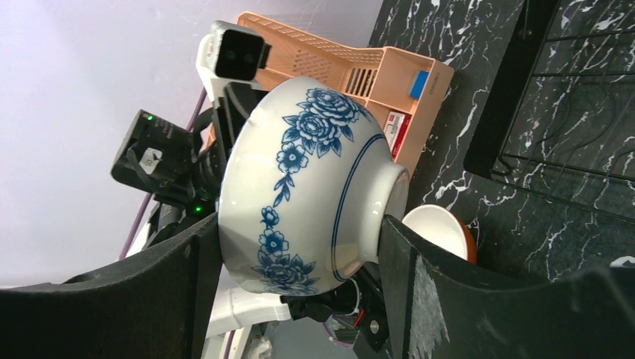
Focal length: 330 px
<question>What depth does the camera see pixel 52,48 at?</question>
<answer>~55.3 centimeters</answer>
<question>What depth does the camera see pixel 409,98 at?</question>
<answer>~53.7 centimeters</answer>
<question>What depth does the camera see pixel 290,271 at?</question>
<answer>~13.1 centimeters</answer>
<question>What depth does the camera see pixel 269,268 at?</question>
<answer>~13.0 centimeters</answer>
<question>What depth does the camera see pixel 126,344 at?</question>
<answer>~6.9 centimeters</answer>
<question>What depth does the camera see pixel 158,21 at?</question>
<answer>~59.0 centimeters</answer>
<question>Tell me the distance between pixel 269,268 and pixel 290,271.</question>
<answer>~0.9 centimeters</answer>
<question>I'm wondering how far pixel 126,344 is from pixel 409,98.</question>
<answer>~53.6 centimeters</answer>
